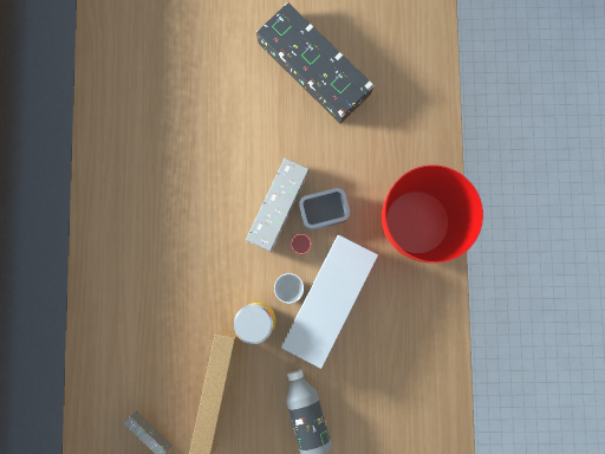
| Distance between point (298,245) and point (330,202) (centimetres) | 11 |
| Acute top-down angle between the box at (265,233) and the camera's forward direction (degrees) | 27 |
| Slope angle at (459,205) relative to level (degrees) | 79 |
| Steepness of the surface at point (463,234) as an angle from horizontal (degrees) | 82 |
